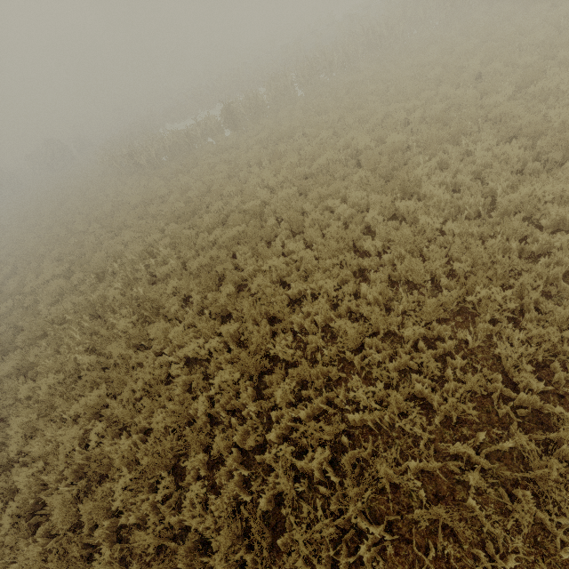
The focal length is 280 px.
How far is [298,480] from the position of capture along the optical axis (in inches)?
170

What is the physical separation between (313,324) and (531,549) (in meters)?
4.03

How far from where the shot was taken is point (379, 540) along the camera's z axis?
140 inches

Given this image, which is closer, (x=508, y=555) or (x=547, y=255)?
(x=508, y=555)

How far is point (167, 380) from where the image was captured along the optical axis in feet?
21.8

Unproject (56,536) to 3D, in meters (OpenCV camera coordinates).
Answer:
(-4.10, 4.53, 5.11)

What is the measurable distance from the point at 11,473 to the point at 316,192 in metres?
10.4

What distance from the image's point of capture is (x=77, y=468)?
574cm

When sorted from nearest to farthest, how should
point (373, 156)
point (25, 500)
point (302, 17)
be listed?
point (25, 500) → point (373, 156) → point (302, 17)

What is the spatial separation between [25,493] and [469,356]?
8.65 meters

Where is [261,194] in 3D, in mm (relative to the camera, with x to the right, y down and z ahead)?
(-850, -3383, 10664)

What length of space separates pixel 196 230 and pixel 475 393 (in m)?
9.53

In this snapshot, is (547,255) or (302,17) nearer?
(547,255)

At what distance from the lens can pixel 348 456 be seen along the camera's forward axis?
4.04 m

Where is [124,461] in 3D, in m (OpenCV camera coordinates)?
(-2.90, 3.20, 5.13)

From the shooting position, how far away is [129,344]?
24.9ft

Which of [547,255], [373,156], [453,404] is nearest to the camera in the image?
[453,404]

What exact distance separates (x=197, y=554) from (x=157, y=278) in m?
7.60

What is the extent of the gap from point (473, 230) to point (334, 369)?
4167 mm
